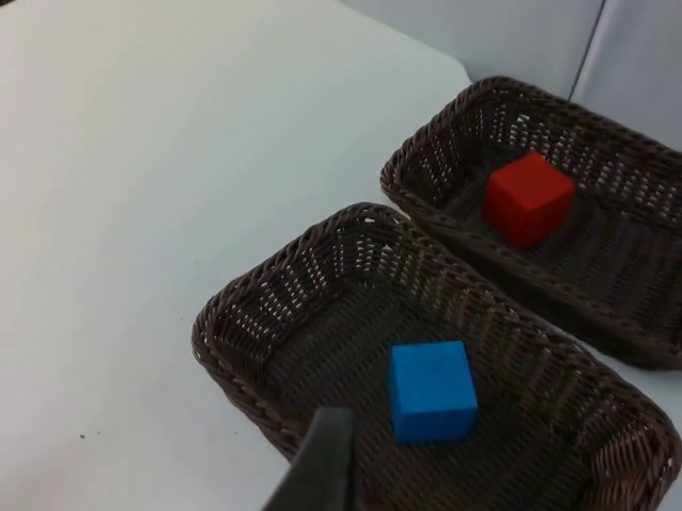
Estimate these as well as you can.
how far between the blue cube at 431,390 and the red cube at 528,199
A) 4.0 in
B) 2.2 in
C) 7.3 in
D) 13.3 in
C) 7.3 in
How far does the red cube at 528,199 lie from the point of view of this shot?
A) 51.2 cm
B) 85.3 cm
A) 51.2 cm
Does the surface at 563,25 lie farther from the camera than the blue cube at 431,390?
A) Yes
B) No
A) Yes
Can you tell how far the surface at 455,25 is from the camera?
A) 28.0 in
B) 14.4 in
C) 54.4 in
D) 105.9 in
A) 28.0 in
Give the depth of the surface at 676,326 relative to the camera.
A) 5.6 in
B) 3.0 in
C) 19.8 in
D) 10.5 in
C) 19.8 in
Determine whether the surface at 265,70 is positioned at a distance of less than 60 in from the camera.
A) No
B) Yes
B) Yes
